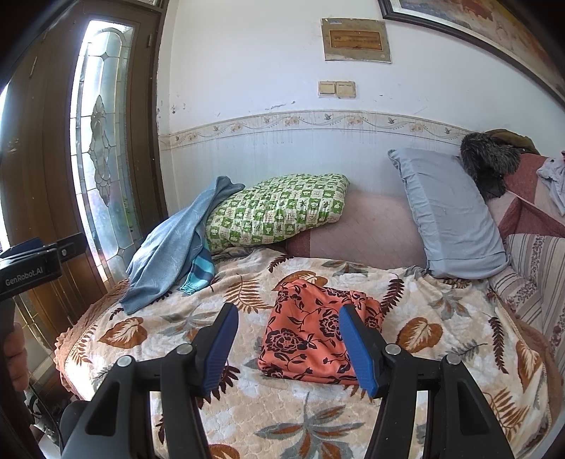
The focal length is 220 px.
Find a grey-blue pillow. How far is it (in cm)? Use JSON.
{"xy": [458, 230], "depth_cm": 55.7}
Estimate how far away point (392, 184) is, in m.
0.906
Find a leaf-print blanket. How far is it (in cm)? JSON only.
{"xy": [256, 415], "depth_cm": 28.7}
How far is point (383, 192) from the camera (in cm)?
93.5
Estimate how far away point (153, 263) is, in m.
0.638
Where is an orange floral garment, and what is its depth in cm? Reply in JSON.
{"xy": [303, 343], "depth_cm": 38.9}
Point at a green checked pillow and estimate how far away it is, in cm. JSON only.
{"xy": [279, 208], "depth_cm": 73.1}
